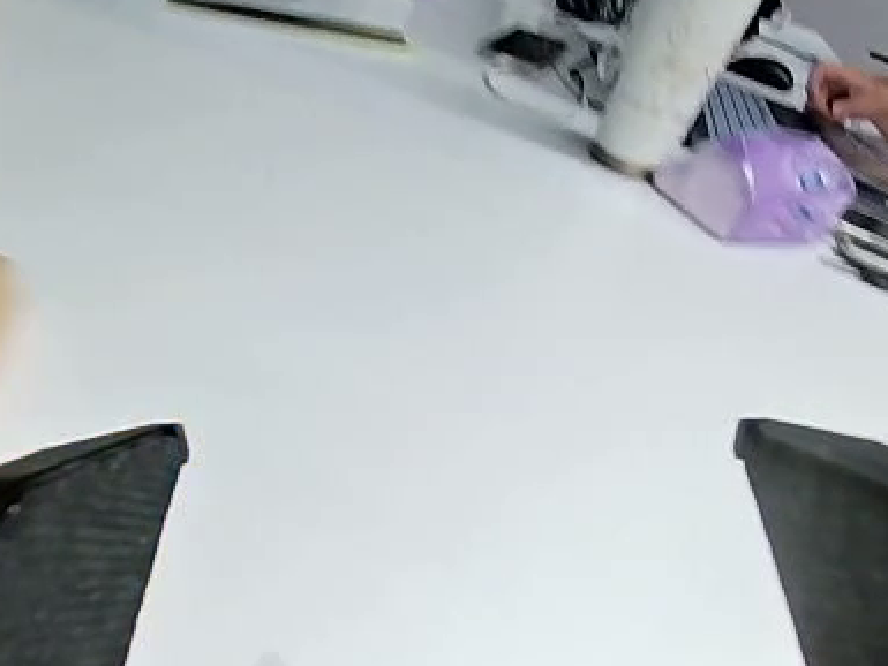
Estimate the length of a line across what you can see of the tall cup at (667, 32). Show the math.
Actual size ≈ 7.8 cm
Opposite edges: (629, 15), (728, 61)
Size in the image = √((728 - 629)² + (61 - 15)²) = 109 px
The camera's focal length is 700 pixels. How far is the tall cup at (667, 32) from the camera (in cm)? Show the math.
Depth = focal length · actual size / size in the image = 700 · 7.8 / 109 = 50.1 cm
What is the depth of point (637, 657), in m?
0.229
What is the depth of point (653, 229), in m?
0.495
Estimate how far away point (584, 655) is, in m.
0.224
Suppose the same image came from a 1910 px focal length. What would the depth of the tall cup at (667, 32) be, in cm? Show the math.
Depth = focal length · actual size / size in the image = 1910 · 7.8 / 109 = 136.7 cm
